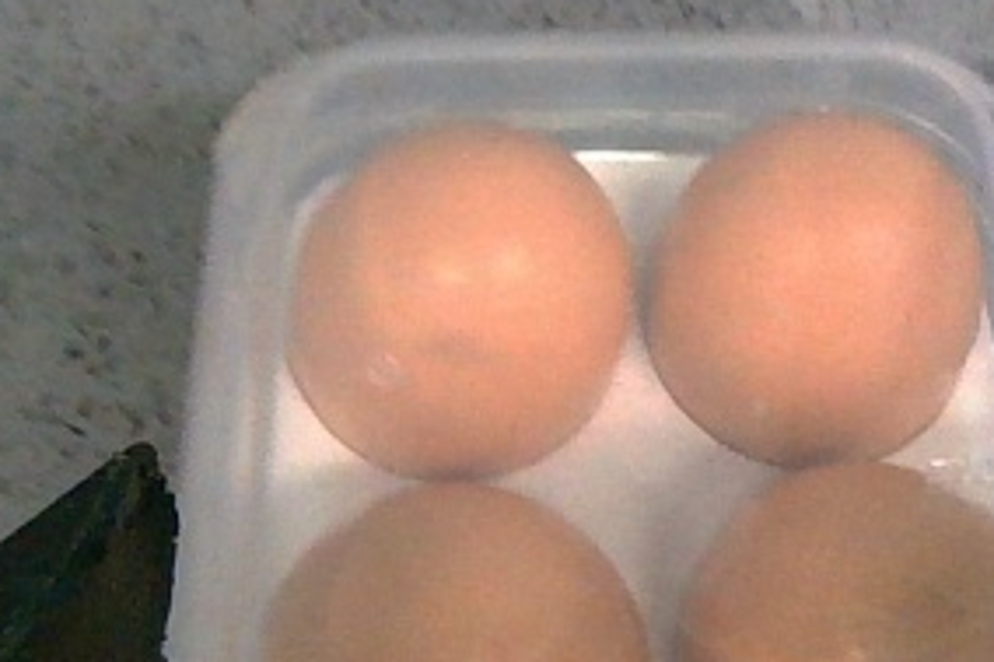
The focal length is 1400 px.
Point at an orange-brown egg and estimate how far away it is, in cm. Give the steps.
Location: (460, 274)
Edge pixels: (292, 299), (628, 299)
Size in pixels = 628 - 292 = 336 px
Physical size ≈ 3.7 cm
Depth = focal length × physical size / size in pixels = 1400 × 3.7 / 336 = 15.4 cm
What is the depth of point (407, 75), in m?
0.157
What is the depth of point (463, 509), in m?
0.135
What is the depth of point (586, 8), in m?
0.245
